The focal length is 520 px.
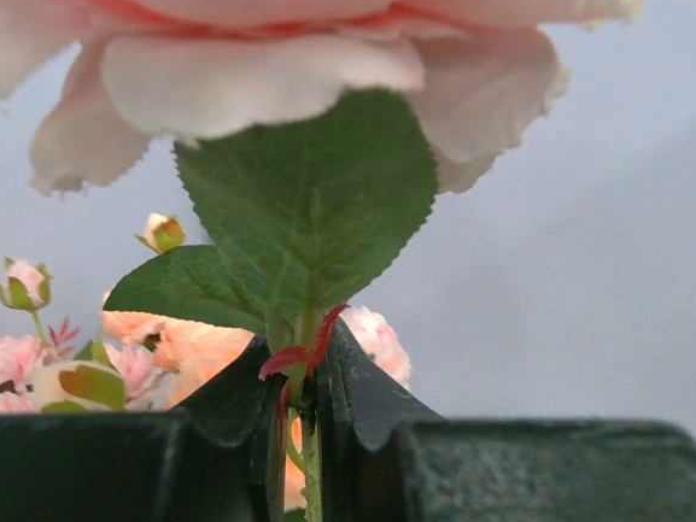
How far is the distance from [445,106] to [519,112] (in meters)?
0.011

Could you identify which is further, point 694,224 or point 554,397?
point 554,397

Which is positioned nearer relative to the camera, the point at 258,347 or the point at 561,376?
the point at 258,347

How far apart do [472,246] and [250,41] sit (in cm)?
65.9

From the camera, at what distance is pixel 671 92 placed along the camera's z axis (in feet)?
1.985

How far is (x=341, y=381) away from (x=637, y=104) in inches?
25.66

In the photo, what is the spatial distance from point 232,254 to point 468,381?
751 millimetres

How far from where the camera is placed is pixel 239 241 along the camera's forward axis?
0.086m

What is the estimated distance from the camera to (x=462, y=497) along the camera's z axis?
0.030 meters

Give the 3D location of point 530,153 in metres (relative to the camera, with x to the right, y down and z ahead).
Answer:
(0.222, -0.132, 0.648)

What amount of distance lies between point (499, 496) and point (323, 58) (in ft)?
0.175

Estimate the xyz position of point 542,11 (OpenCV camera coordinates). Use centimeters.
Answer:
(2.6, -3.3, 7.0)

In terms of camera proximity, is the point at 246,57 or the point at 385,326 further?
the point at 385,326

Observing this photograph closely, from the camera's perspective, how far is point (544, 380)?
2.532ft

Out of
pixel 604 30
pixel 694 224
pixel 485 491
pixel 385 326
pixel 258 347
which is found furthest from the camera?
pixel 694 224

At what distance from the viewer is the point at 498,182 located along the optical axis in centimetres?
66.5

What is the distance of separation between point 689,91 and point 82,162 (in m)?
0.700

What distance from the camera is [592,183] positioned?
2.138 ft

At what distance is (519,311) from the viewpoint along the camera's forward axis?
732 millimetres

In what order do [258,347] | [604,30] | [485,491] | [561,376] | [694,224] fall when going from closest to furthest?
[485,491]
[258,347]
[604,30]
[694,224]
[561,376]

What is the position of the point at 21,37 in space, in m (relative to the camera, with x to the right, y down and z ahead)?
(-0.044, -0.030, 0.067)

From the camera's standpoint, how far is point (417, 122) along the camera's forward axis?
0.236 ft

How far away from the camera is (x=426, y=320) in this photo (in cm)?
75.6
